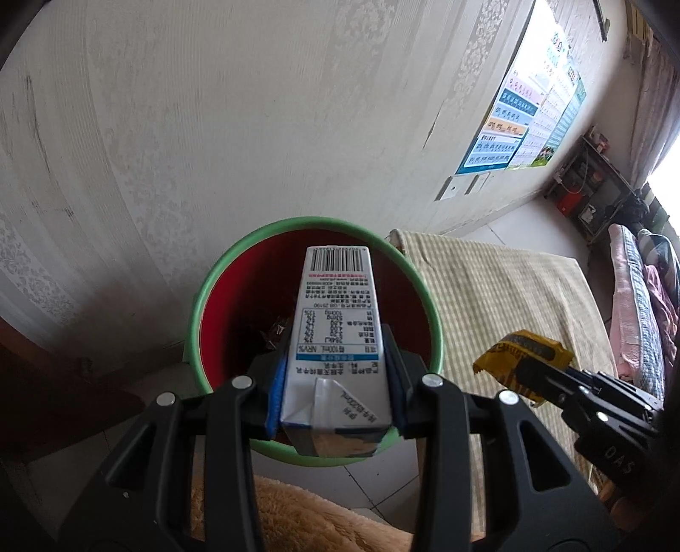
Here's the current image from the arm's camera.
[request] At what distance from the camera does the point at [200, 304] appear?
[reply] 22 cm
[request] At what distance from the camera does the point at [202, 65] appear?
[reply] 17 cm
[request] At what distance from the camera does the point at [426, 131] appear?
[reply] 43 cm
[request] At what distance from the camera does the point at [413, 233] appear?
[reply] 36 cm
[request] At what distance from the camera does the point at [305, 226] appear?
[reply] 29 cm
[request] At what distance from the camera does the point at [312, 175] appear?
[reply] 39 cm
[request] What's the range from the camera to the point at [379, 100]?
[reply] 32 cm
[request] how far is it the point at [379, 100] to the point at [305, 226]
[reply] 23 cm
